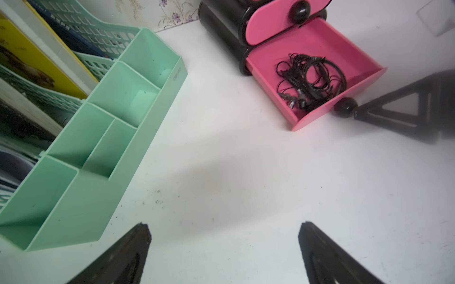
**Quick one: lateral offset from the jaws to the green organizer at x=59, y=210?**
left by 18.1 centimetres

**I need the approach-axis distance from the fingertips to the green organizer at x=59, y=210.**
6.1 centimetres

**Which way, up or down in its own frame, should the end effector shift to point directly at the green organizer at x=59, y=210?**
down

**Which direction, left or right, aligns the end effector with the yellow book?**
left

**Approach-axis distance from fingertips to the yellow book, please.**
22.7 centimetres

